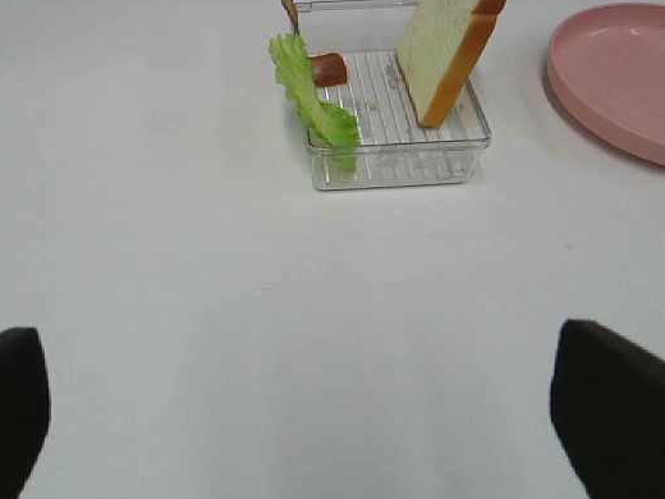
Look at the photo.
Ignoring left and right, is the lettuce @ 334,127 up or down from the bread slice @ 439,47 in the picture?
down

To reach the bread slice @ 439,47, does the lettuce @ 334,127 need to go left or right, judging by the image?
right

